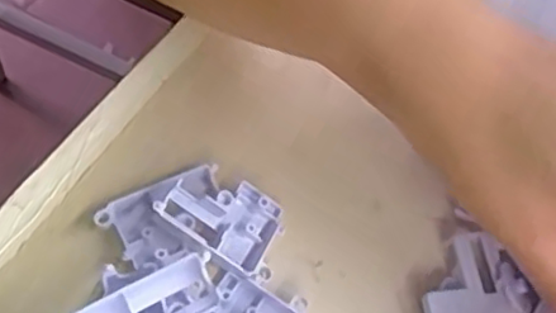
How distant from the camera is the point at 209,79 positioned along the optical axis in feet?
1.14

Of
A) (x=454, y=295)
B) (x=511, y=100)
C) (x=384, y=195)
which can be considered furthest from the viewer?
(x=384, y=195)

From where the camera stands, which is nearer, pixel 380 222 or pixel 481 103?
pixel 481 103

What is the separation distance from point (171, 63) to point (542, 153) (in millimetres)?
188

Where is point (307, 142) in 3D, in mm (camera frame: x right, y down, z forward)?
(13, -6, 333)

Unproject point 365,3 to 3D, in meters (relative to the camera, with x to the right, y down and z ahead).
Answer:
(0.029, -0.051, 0.248)

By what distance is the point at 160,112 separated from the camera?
1.108 feet

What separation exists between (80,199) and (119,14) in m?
0.98

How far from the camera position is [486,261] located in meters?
0.29

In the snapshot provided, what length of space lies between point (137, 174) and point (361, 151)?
0.327 ft

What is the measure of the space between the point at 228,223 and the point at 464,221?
0.331 feet

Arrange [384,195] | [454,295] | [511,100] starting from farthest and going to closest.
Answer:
1. [384,195]
2. [454,295]
3. [511,100]

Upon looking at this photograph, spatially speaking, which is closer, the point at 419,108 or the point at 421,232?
the point at 419,108

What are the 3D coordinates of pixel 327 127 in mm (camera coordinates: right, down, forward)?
(22, -13, 337)

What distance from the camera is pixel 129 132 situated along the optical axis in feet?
1.09

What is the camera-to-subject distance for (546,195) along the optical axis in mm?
220

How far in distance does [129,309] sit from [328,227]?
106 millimetres

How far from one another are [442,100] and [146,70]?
163mm

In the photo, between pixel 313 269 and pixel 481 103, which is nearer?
pixel 481 103

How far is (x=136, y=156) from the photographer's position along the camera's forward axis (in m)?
0.33

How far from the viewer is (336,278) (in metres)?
0.30

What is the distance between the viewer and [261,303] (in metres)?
0.28

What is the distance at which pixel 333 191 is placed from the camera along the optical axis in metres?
0.32
